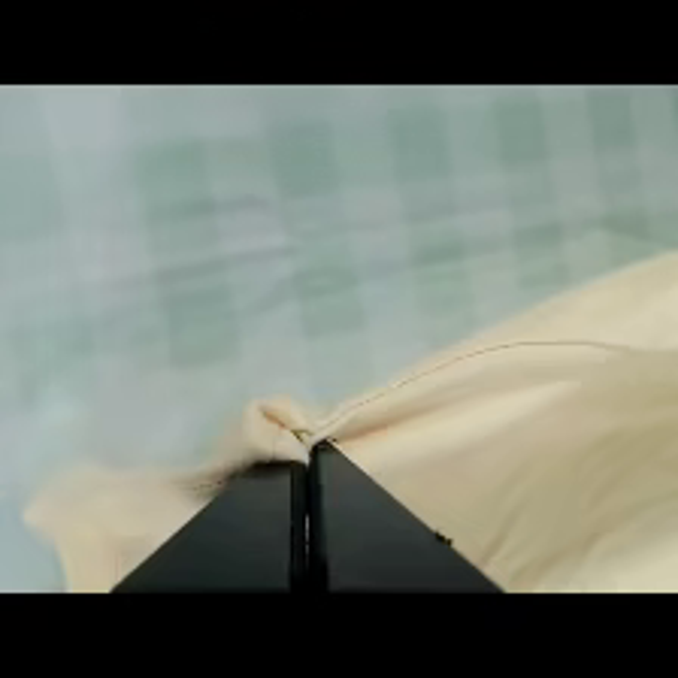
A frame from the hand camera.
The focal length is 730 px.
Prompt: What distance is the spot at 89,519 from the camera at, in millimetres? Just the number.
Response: 369

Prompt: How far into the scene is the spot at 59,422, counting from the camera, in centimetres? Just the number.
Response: 36.6

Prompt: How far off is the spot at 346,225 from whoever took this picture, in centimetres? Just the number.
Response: 42.8

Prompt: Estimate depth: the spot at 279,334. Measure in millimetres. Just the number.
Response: 412

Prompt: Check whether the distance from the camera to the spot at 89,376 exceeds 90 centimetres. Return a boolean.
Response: False

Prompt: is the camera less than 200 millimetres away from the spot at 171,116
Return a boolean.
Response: False

